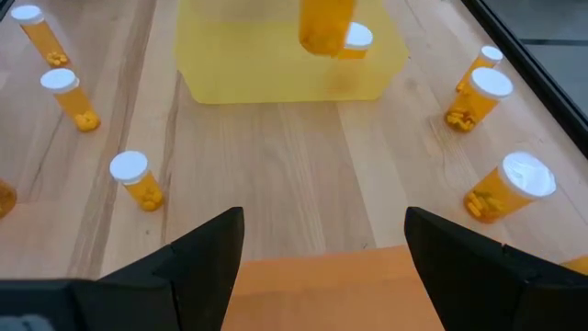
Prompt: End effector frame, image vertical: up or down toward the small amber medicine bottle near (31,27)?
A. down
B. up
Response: B.

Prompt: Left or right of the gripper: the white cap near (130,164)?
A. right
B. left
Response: B.

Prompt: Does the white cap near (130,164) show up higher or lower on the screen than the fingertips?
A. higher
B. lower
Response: A.

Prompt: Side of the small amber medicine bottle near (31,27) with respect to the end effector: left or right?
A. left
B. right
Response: A.

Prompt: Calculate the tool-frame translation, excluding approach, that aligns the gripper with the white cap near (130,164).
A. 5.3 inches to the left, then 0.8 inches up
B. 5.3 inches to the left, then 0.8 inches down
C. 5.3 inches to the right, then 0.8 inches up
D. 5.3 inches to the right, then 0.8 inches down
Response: B.

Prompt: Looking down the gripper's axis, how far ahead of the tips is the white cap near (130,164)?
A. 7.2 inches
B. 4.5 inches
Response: B.

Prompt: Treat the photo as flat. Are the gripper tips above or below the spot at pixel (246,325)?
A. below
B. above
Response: B.

